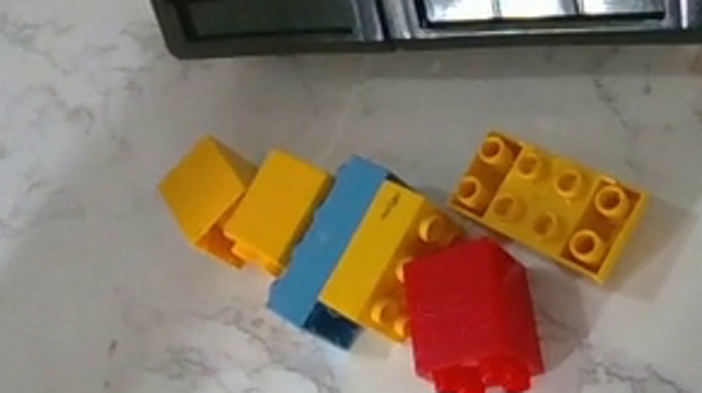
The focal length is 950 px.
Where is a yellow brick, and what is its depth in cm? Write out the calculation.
Position in the image: (288, 189)
Edges: (245, 261), (301, 160)
Size in the image = √((301 - 245)² + (261 - 160)²) = 115 px
Physical size ≈ 4.4 cm
Distance = focal length × physical size / size in the image = 950 × 4.4 / 115 = 36.3 cm
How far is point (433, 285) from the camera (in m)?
0.304
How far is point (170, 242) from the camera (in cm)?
42.3
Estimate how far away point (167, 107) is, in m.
0.462
